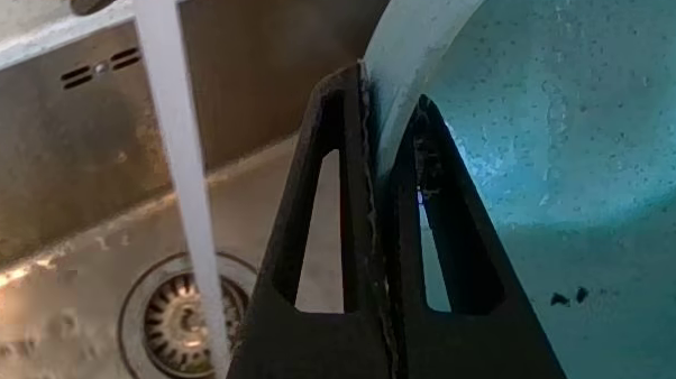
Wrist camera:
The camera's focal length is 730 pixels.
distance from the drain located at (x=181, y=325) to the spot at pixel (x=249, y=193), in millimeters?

121

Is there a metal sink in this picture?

Yes, there is.

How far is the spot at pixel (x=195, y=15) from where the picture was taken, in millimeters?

450

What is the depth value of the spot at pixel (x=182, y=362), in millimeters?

544

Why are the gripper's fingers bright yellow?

The gripper's fingers are actually black, not yellow.

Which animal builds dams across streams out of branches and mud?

The beaver

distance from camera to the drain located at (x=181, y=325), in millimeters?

555

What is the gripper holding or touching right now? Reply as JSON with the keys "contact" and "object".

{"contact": true, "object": "rim of a bluish-green dish or basin"}

